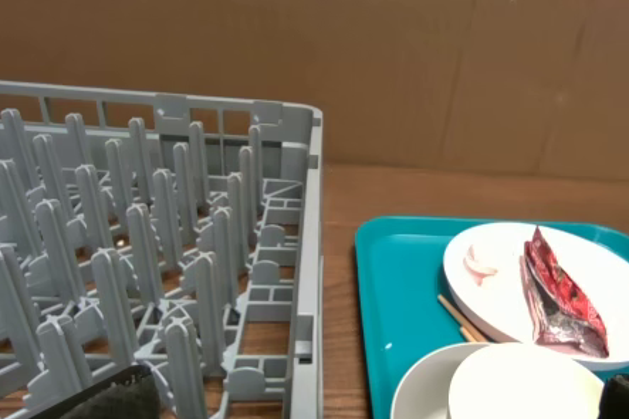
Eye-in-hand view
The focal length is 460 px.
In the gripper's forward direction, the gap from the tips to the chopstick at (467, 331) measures 209 mm.
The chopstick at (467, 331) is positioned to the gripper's right.
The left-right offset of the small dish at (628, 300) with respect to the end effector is 212 mm right.
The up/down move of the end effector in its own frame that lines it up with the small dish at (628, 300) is 157 mm down.
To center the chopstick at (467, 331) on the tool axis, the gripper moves 65 mm right and 151 mm down.
